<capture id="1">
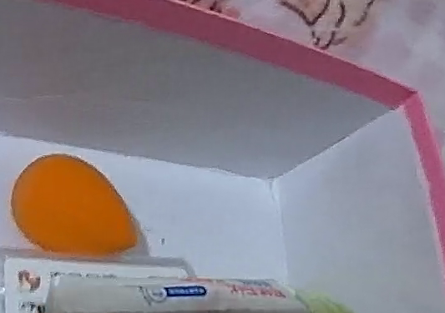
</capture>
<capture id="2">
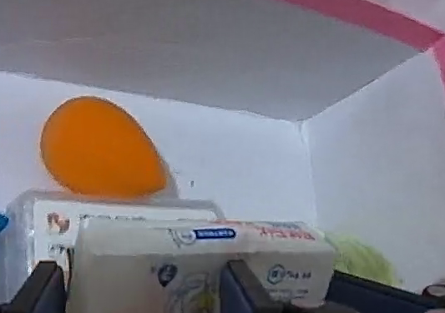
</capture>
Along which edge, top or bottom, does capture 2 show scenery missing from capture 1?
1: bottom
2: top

1

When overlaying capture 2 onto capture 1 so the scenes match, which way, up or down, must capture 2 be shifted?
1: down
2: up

1

